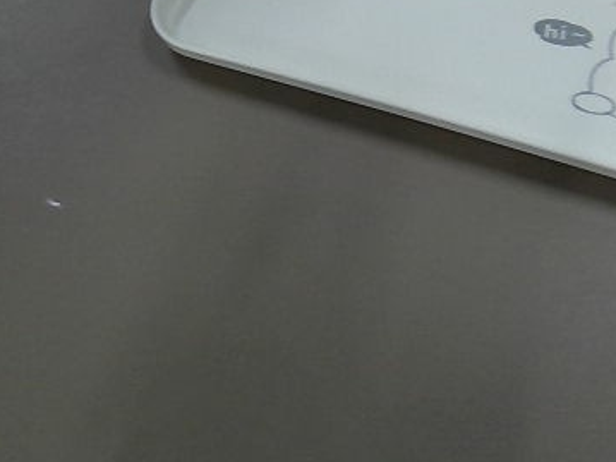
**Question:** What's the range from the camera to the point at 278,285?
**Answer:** The camera is 33.7 cm from the point at 278,285.

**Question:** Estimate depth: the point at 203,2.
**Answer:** 41.8 cm from the camera.

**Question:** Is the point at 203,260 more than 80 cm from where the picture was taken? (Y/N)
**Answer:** N.

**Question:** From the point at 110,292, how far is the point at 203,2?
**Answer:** They're about 16.8 cm apart.

